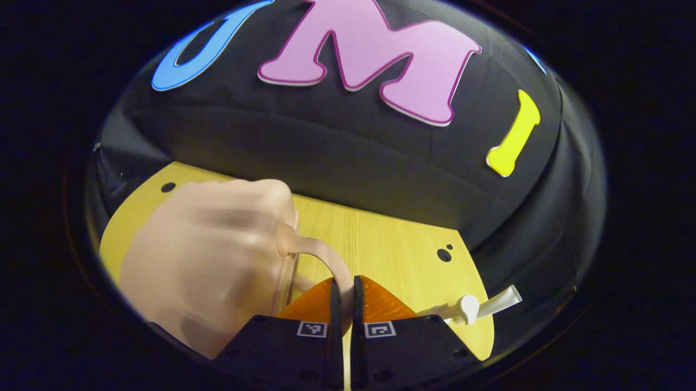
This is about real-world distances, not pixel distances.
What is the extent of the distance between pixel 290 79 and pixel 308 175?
24.8cm

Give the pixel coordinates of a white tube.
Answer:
[473,307]

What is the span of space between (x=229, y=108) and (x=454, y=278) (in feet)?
2.388

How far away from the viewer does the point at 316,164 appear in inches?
14.65

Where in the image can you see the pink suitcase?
(212, 255)

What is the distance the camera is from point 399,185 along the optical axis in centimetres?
41.4

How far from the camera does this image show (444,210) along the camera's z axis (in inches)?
19.10

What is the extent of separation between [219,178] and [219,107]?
270 mm

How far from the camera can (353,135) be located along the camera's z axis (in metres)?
0.310

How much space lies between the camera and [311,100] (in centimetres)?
25.2

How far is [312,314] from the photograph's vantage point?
7.3 centimetres

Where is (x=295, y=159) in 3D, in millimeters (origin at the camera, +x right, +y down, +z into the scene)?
(-121, -97, 361)

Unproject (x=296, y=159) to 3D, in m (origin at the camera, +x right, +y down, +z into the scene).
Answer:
(-0.120, -0.097, 0.361)

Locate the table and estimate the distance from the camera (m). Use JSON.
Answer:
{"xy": [380, 239], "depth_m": 0.447}

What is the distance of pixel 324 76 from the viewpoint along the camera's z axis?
0.708 feet

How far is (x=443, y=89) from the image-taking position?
0.739 feet

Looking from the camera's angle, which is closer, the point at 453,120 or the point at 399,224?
the point at 453,120

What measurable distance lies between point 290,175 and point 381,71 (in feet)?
1.062

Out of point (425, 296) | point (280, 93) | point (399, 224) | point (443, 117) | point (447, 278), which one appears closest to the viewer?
point (280, 93)

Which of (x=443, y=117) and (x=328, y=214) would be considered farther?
(x=328, y=214)
